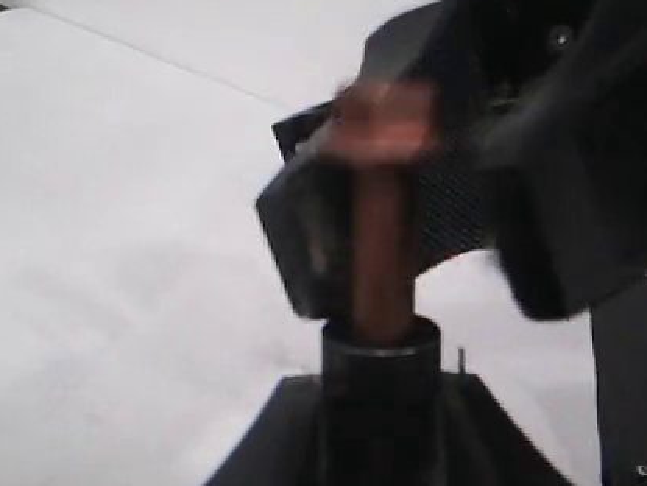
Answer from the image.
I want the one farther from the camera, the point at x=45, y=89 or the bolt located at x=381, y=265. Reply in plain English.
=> That's the point at x=45, y=89.
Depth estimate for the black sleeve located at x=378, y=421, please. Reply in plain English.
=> About 4.0 inches from the camera.
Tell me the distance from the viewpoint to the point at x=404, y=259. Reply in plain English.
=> Looks like 3.9 inches.
